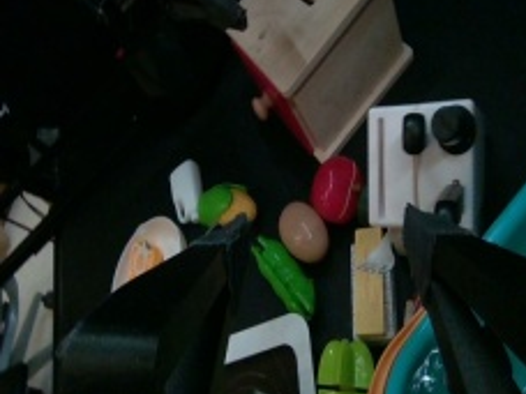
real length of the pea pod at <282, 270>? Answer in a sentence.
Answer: Lengthwise, the pea pod at <282, 270> comes in at around 8.6 cm.
